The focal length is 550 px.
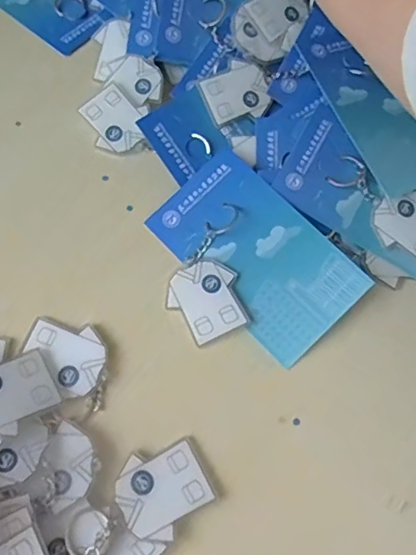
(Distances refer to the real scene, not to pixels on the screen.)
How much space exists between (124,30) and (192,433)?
0.299m

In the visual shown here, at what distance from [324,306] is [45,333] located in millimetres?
174

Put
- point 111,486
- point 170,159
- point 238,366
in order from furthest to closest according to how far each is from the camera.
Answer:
1. point 170,159
2. point 238,366
3. point 111,486

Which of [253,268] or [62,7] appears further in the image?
[62,7]

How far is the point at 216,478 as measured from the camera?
1.054 ft

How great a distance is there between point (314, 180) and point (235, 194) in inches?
2.16

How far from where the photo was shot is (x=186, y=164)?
1.255 feet

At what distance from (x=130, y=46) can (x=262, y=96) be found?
4.30 inches

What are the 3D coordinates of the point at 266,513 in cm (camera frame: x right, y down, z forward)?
(3.1, 12.9, 31.9)

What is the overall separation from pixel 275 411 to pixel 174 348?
0.070 m

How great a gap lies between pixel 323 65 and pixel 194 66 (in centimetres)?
9.5

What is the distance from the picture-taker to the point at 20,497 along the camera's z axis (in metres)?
0.292

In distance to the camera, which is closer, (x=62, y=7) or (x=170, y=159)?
(x=170, y=159)

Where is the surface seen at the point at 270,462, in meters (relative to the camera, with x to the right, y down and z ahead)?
(0.035, 0.105, 0.329)

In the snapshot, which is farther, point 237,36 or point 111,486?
point 237,36

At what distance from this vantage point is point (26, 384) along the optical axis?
31.1 cm

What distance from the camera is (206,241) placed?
367 millimetres

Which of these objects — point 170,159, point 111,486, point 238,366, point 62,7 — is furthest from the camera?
point 62,7

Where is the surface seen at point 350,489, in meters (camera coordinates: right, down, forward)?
(0.080, 0.119, 0.330)

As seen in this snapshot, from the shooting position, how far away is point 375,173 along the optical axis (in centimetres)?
38.0

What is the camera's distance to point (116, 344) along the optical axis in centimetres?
34.4

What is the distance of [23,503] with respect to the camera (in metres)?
0.291

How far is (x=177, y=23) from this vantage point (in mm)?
404
